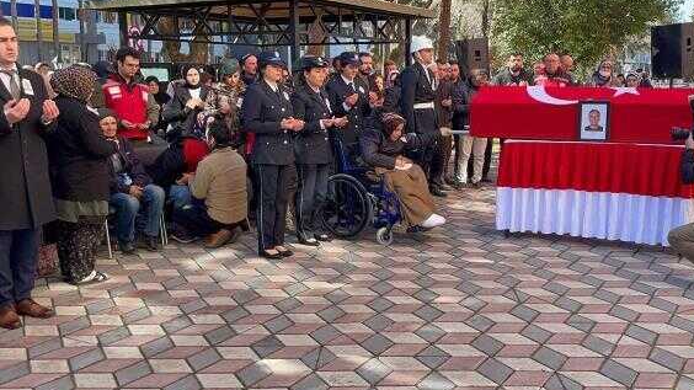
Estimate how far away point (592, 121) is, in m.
6.492
